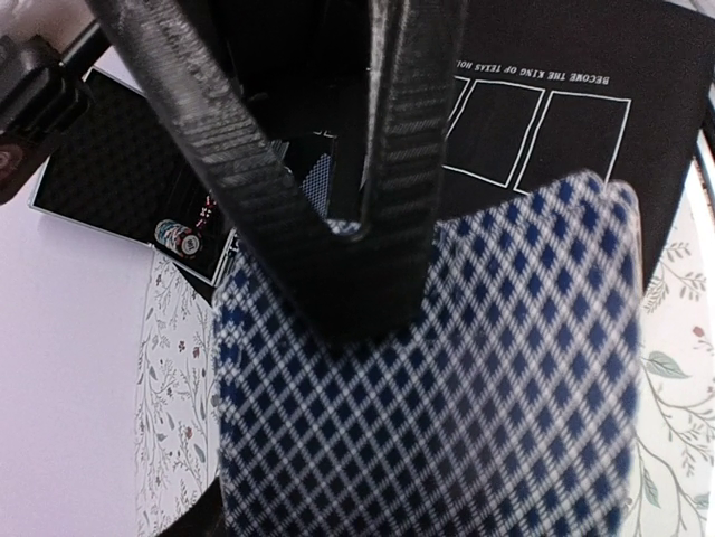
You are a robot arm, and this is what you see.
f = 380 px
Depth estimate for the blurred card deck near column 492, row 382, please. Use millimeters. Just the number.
47

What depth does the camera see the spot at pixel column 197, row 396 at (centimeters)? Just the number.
42.8

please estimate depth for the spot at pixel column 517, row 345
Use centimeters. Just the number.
4.7

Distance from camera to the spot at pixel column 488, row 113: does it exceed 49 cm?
no

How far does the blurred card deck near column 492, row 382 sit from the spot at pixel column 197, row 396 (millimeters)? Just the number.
462

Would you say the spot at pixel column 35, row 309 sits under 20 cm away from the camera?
no

